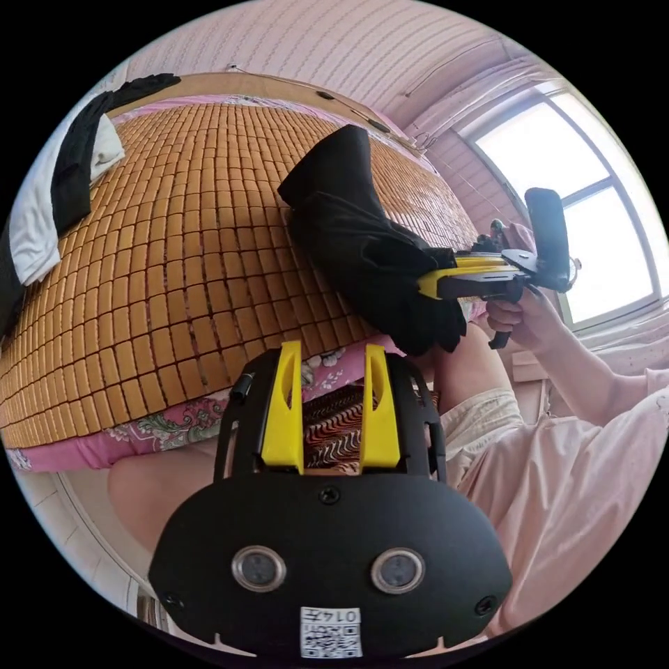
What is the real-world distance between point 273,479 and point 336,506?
0.020 m

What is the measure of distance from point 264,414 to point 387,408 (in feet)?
0.170

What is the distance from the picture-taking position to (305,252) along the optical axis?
9.78 inches

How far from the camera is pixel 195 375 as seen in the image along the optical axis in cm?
15.6

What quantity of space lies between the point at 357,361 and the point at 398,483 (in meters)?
0.224

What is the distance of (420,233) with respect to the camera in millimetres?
497

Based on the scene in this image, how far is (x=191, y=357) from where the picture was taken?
0.157 m

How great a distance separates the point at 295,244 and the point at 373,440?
0.830ft

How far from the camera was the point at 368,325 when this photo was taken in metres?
0.276

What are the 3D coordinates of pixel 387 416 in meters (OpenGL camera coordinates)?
(0.020, -0.031, -0.076)

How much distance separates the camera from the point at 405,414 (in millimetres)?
76

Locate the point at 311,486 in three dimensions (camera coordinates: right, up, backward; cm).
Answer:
(-0.8, -4.2, -4.8)

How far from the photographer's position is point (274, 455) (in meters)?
0.061

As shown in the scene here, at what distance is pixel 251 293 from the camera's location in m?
0.201

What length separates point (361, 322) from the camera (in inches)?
10.66

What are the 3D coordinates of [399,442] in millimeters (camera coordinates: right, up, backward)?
(23, -39, -66)

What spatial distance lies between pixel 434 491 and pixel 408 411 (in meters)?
0.036
